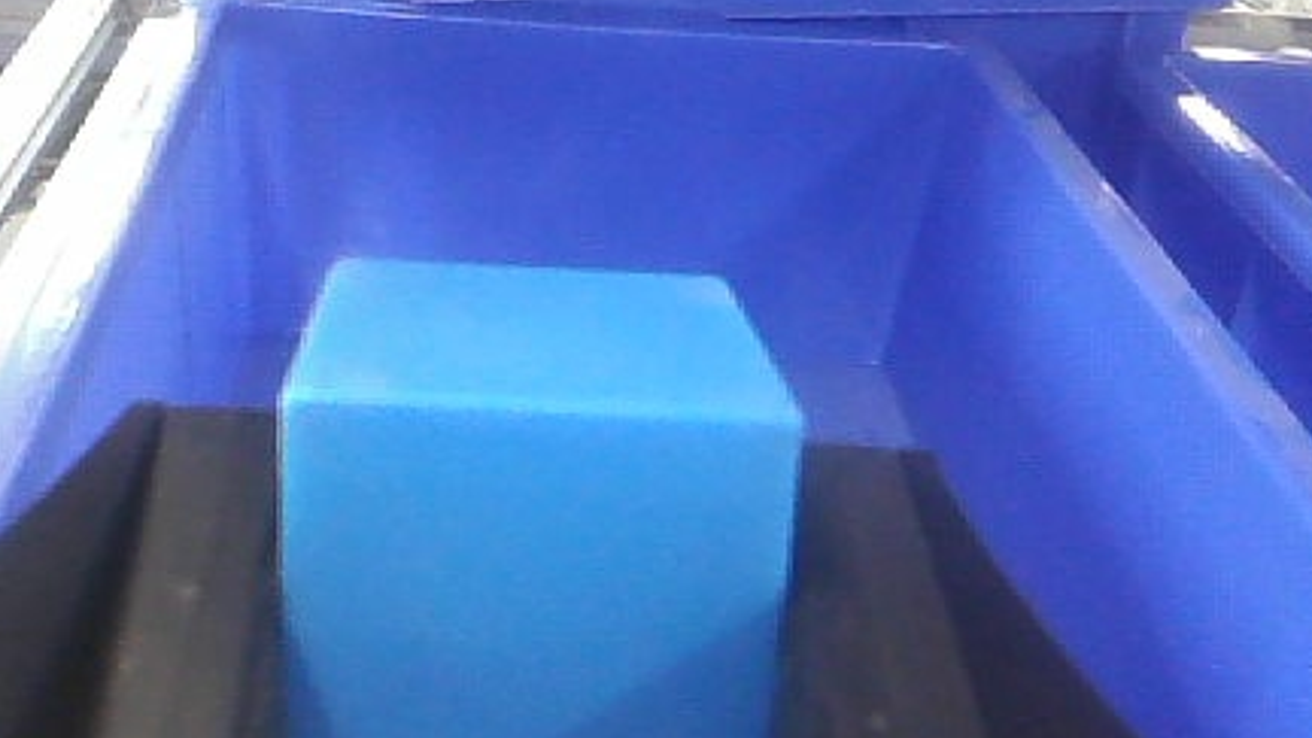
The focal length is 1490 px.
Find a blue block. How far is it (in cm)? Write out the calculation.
Pixel: (539, 587)
Endpoints: (284, 550), (784, 577)
Span in the image = sqrt((784 - 284)^2 + (577 - 550)^2) = 501 px
Real span ≈ 3.4 cm
Depth = focal length * real span / span in the image = 1490 * 3.4 / 501 = 10.1 cm
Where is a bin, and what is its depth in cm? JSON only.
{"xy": [1079, 432], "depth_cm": 51.0}
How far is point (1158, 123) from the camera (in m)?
0.626
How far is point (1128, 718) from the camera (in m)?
0.462
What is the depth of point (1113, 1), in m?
0.673
